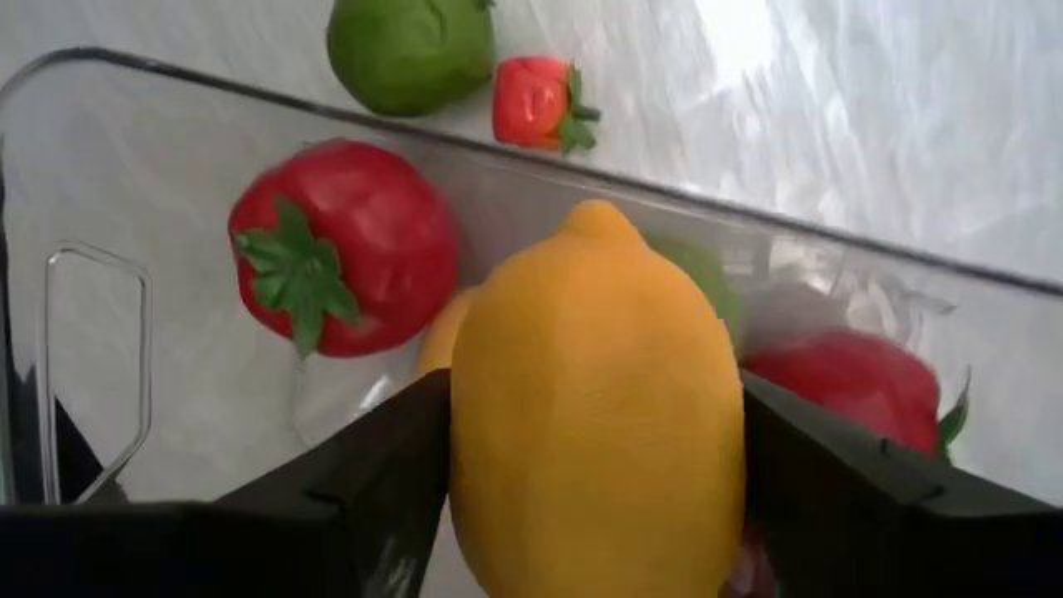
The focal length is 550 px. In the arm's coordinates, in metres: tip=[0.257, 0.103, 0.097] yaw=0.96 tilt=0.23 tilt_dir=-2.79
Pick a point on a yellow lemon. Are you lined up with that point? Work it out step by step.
Yellow lemon: pixel (598, 417)
Spot straight below the gripper: (593, 396)
Gap right in the image ~ 0.003 m
Gap up in the image ~ 0.008 m (measured in the arm's xy plane; from this camera angle, the point appears below the landing spot)
Image right, in the arm's axes = (cos(yaw), sin(yaw)) = (cos(0.96), sin(0.96)) = (0.574, 0.819)
Image up, in the arm's axes = (-sin(yaw), cos(yaw)) = (-0.819, 0.574)
Move = gap right * image right + gap up * image up = 0.003 * (0.574, 0.819) + 0.008 * (-0.819, 0.574) = (-0.005, 0.007) m
Goal = tip + move = (0.257, 0.103) + (-0.005, 0.007) = (0.252, 0.110) m
Distance to move = sqrt((-0.005)**2 + 0.007**2) = 0.009 m
Lined up (within 0.02 m)? 0.009 < 0.02, so yes
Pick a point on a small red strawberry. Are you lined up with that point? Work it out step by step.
Small red strawberry: pixel (535, 103)
Spot straight below the gripper: (593, 396)
Gap right in the image ~ -0.025 m
Gap up in the image ~ 0.064 m
Image right, in the arm's axes = (cos(yaw), sin(yaw)) = (cos(0.96), sin(0.96)) = (0.574, 0.819)
Image up, in the arm's axes = (-sin(yaw), cos(yaw)) = (-0.819, 0.574)
Move = gap right * image right + gap up * image up = -0.025 * (0.574, 0.819) + 0.064 * (-0.819, 0.574) = (-0.067, 0.016) m
Goal = tip + move = (0.257, 0.103) + (-0.067, 0.016) = (0.190, 0.119) m
Distance to move = sqrt((-0.067)**2 + 0.016**2) = 0.069 m
Lined up (within 0.02 m)? 0.069 >= 0.02, so no
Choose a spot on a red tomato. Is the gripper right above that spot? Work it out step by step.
Red tomato: pixel (341, 241)
Spot straight below the gripper: (593, 396)
Gap right in the image ~ -0.072 m
Gap up in the image ~ 0.026 m
Image right, in the arm's axes = (cos(yaw), sin(yaw)) = (cos(0.96), sin(0.96)) = (0.574, 0.819)
Image up, in the arm's axes = (-sin(yaw), cos(yaw)) = (-0.819, 0.574)
Move = gap right * image right + gap up * image up = -0.072 * (0.574, 0.819) + 0.026 * (-0.819, 0.574) = (-0.063, -0.044) m
Goal = tip + move = (0.257, 0.103) + (-0.063, -0.044) = (0.194, 0.059) m
Distance to move = sqrt((-0.063)**2 + (-0.044)**2) = 0.077 m
Lined up (within 0.02 m)? 0.077 >= 0.02, so no
